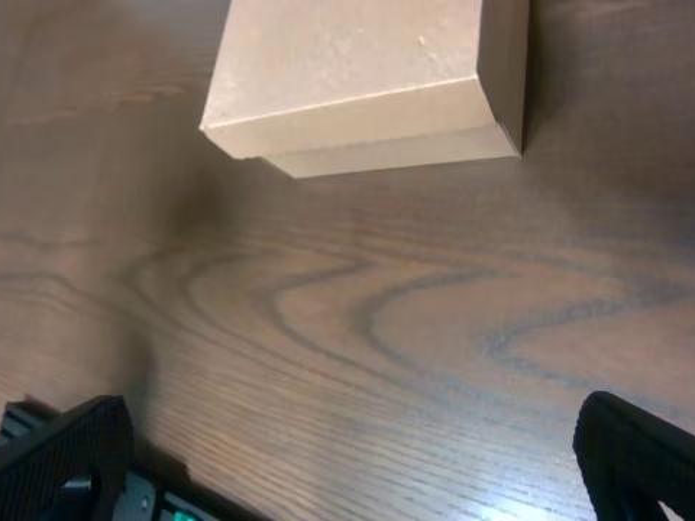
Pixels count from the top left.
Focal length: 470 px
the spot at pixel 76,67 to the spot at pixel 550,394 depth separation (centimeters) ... 42.4
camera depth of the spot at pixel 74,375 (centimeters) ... 52.3
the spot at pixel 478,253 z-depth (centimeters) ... 30.7
